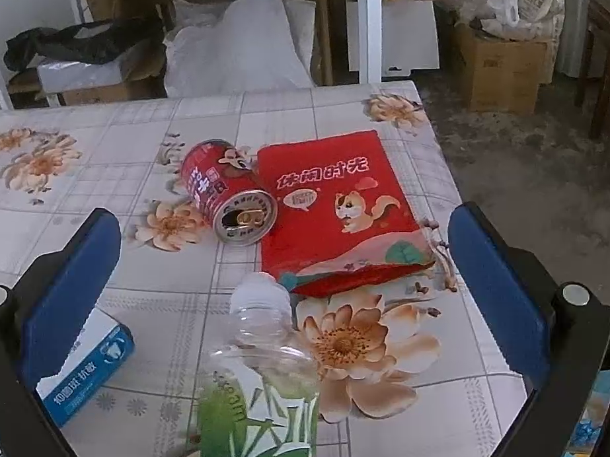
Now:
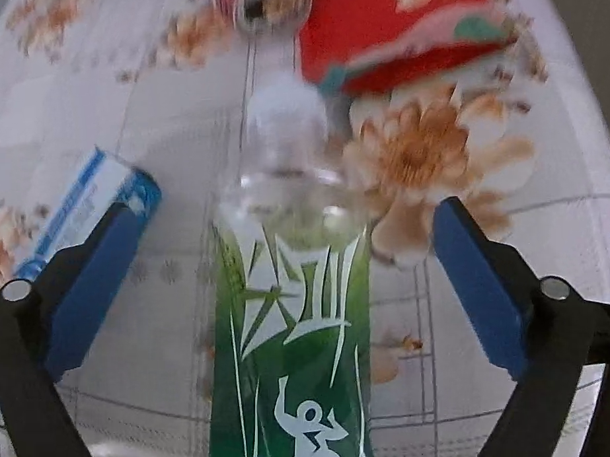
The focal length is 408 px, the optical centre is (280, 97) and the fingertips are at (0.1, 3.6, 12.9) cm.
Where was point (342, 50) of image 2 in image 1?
[296, 261]
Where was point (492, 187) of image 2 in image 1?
[403, 369]
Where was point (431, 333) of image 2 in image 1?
out of view
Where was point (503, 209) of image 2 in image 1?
[410, 385]
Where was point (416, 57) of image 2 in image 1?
[353, 274]
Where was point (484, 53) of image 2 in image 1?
[407, 273]
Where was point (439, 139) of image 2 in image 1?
[364, 333]
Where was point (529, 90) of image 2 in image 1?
[441, 299]
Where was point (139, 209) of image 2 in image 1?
[116, 354]
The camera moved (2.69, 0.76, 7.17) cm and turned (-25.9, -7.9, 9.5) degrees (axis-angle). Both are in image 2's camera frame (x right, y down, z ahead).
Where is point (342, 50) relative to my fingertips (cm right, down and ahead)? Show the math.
Match in image 1: (296, 261)
Lens distortion: too large to triangulate
Depth ≈ 26.3 cm
Right of the camera = (x - centre x) * depth / focal length = (342 - 280) * 26.3 / 408 = 4.0 cm
Down from the camera = (y - centre y) * depth / focal length = (50 - 97) * 26.3 / 408 = -3.0 cm
From the fingertips = (right, down, depth) - fingertips = (4.0, -3.0, 26.3) - (0.1, 3.6, 12.9) = (3.9, -6.6, 13.4) cm
Would closing now pinch that exact spot? no
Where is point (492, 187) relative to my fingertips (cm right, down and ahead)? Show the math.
Match in image 1: (403, 369)
Lens distortion: too large to triangulate
Depth ≈ 18.1 cm
Right of the camera ≈ 10.6 cm
Down from the camera ≈ 4.5 cm
From the fingertips = (right, down, depth) - fingertips = (10.6, 4.5, 18.1) - (0.1, 3.6, 12.9) = (10.5, 0.9, 5.2) cm
Would closing now pinch that exact spot? no
